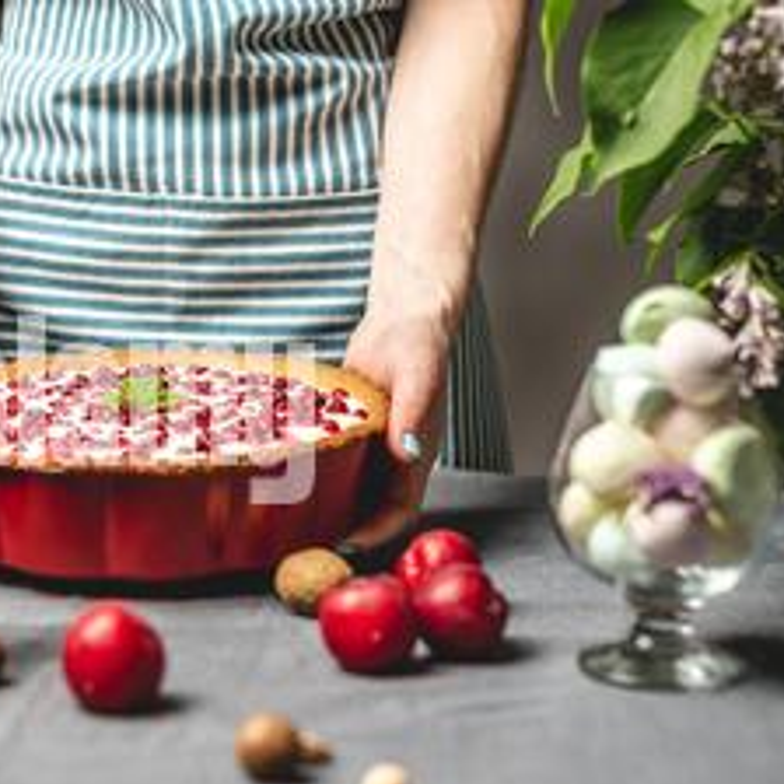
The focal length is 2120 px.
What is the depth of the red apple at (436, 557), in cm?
129.9
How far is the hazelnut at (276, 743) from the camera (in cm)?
100.2
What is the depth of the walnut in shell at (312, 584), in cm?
127.6
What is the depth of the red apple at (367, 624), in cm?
116.3
